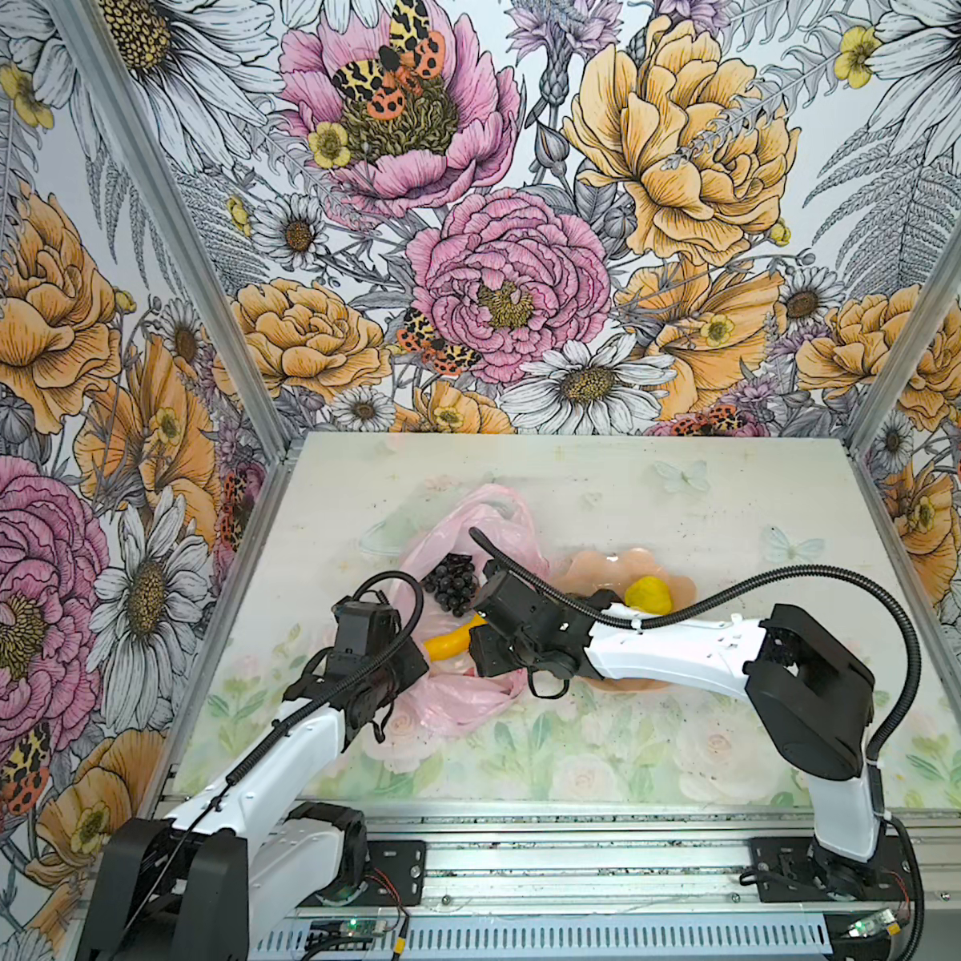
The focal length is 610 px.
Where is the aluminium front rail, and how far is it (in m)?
(599, 858), 0.783 m
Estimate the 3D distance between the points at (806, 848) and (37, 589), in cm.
96.1
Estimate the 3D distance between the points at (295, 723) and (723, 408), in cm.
97.5
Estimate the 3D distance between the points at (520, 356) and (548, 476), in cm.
23.5
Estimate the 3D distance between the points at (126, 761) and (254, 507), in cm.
50.1
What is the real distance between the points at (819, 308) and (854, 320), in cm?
7.6
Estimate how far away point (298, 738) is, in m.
0.550
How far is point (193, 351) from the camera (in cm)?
98.6
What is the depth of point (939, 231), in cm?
94.9
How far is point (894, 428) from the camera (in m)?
1.165
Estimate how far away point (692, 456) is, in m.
1.240
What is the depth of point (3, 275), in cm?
63.5
